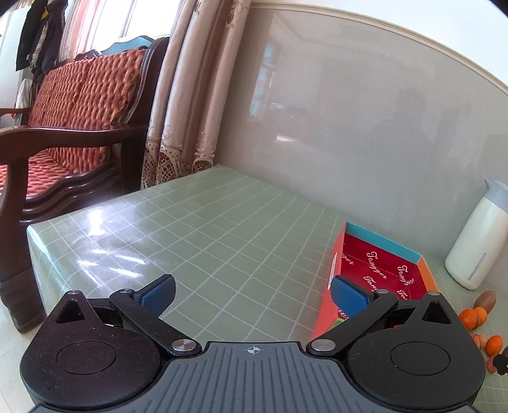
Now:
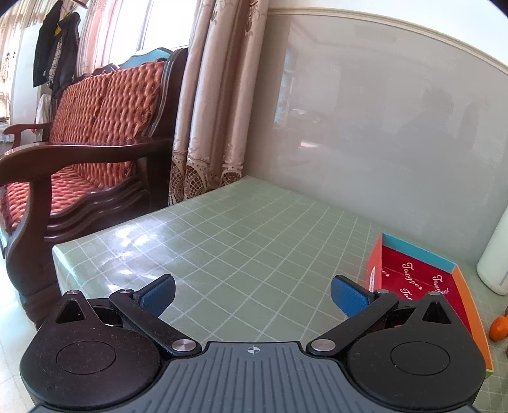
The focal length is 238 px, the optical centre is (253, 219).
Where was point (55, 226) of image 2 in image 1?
[30, 210]
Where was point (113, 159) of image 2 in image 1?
[89, 144]
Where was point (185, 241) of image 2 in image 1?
[153, 223]
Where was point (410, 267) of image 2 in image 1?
[375, 257]
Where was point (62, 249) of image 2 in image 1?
[35, 229]
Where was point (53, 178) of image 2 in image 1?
[30, 163]
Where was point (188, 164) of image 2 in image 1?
[161, 150]
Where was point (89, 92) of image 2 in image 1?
[70, 77]
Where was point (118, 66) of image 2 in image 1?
[100, 52]
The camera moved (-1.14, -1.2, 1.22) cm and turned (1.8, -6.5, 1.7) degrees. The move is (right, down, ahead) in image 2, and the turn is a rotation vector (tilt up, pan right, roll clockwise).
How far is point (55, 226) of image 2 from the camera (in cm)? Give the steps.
Same point in image 1: (30, 210)
Lens distortion: too large to triangulate
Depth ~ 45.8 cm
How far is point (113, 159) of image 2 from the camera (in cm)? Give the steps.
Same point in image 1: (89, 144)
Lens distortion: too large to triangulate
Depth ~ 52.5 cm
